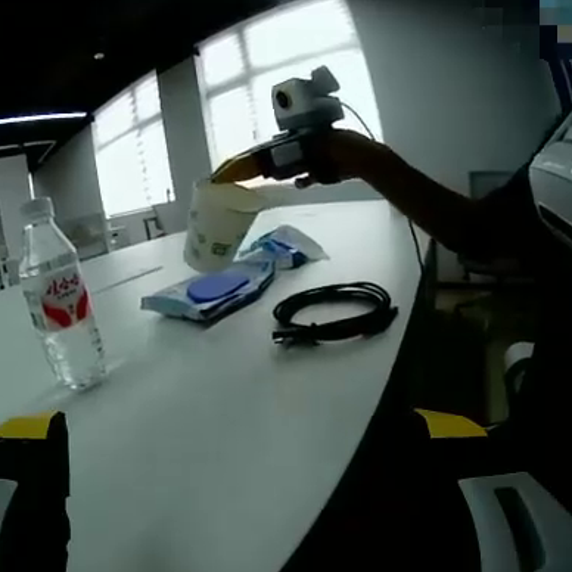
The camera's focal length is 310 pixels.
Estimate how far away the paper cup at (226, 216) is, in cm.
31.0
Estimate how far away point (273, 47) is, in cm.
242.0
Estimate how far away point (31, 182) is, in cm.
559.5
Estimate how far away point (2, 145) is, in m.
3.848
